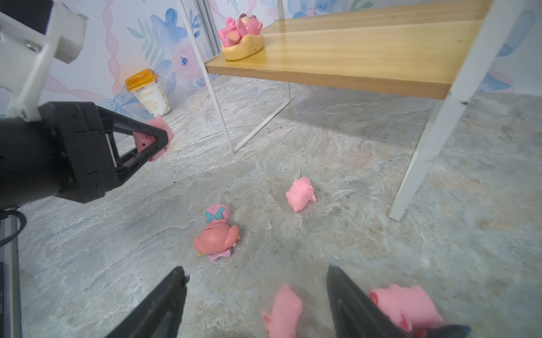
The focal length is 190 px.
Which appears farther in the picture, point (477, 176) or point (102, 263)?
point (102, 263)

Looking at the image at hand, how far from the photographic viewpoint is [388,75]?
5.81 inches

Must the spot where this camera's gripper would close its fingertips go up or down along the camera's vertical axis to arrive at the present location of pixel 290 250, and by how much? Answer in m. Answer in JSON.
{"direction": "down", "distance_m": 0.044}

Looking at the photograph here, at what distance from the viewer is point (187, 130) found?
0.499 metres

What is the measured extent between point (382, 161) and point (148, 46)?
0.688 m

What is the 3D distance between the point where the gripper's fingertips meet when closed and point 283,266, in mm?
145

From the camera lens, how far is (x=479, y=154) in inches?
10.47

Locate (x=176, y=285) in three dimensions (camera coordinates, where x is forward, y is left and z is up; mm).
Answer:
(83, 36, -48)

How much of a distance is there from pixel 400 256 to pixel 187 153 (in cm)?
40.6

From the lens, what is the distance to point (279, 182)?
31.2 centimetres

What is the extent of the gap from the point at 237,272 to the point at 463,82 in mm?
254

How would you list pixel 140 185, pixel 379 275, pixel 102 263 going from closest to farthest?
pixel 379 275, pixel 102 263, pixel 140 185

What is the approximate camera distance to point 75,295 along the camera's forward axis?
0.258 metres

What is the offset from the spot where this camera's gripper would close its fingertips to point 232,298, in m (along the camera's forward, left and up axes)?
(0.119, 0.031, -0.086)

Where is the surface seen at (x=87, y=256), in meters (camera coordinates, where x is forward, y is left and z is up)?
(0.298, 0.269, -0.129)

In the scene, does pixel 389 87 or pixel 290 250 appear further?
pixel 290 250

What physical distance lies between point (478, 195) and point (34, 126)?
435 mm

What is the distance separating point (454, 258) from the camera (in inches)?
7.64

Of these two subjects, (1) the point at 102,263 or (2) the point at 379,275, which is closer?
(2) the point at 379,275

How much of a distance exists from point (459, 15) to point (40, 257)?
2.128ft

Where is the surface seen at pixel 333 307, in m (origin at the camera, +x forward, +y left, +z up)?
(0.089, -0.035, -0.061)

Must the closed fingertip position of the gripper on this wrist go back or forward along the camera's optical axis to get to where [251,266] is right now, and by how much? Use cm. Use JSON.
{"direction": "forward", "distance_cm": 13.8}

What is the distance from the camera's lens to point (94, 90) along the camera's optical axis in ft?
1.699

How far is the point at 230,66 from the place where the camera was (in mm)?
255

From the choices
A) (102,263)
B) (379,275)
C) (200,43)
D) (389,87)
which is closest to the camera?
(389,87)

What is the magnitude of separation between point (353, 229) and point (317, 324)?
10.6 centimetres

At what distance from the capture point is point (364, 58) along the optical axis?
17.6cm
